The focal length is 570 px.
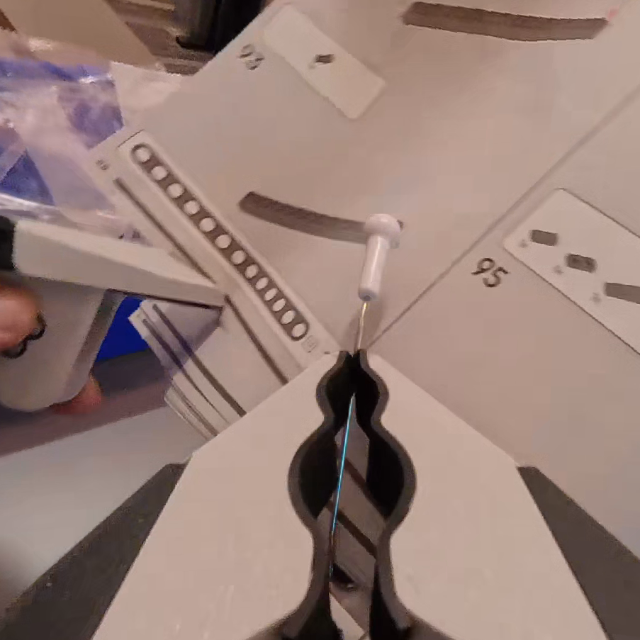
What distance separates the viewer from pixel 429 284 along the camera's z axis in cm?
16.8

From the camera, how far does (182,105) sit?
0.749ft

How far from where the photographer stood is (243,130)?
21.8 cm

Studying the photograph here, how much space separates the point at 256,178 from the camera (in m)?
0.210

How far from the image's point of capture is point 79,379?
0.693 ft

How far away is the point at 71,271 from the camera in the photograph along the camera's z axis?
7.17 inches

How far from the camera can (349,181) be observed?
0.196 metres

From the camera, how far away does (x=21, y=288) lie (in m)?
0.185

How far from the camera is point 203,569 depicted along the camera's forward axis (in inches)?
2.84
